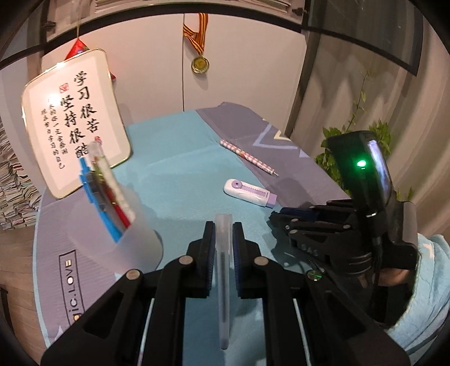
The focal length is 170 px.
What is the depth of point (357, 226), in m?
0.107
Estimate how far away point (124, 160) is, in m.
0.285
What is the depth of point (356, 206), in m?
0.093
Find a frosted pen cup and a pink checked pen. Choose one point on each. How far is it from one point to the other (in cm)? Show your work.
Frosted pen cup: at (138, 249), depth ≈ 12.7 cm
Pink checked pen: at (227, 145), depth ≈ 32.9 cm
Offset across the image ≈ 15.2 cm
Depth offset = 32.9 - 12.7 = 20.2 cm
Distance = √(offset across the image² + depth offset²) = √(15.2² + 20.2²) = 25.3 cm
